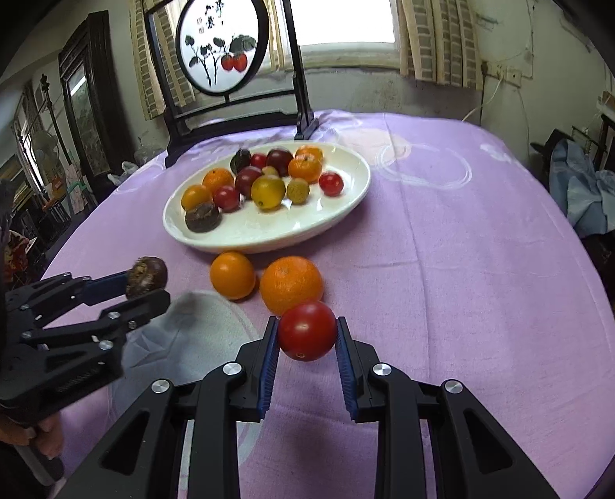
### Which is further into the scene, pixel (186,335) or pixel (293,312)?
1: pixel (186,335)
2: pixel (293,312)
1

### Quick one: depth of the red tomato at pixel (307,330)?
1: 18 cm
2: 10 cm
2

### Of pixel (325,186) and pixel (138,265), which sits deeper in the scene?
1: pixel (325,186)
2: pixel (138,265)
1

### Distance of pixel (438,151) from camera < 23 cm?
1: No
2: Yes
1

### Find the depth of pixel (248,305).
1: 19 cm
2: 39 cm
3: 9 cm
1

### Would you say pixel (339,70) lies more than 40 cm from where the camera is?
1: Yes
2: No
1

